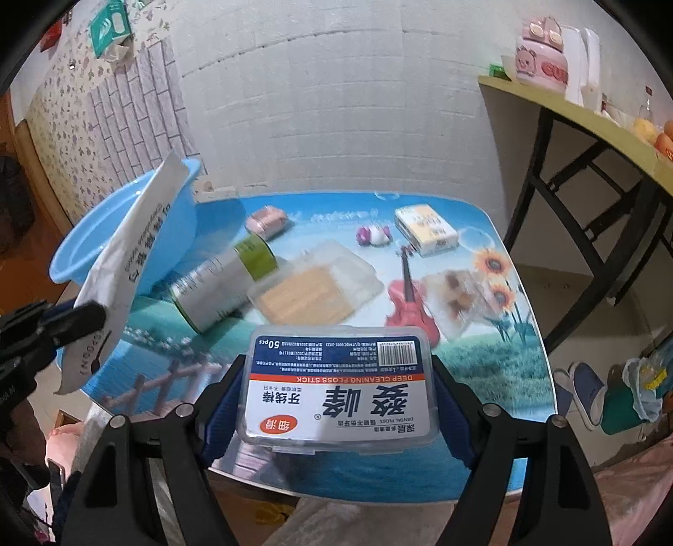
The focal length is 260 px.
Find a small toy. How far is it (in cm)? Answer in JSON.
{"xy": [374, 235], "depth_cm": 25.9}
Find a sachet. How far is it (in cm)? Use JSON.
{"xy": [126, 269], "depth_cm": 11.7}
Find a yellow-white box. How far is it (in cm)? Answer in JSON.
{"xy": [425, 229], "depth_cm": 24.9}
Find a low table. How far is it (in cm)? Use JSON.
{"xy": [484, 353], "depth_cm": 17.4}
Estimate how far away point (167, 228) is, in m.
0.227
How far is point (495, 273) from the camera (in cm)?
23.0
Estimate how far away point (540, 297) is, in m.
0.850
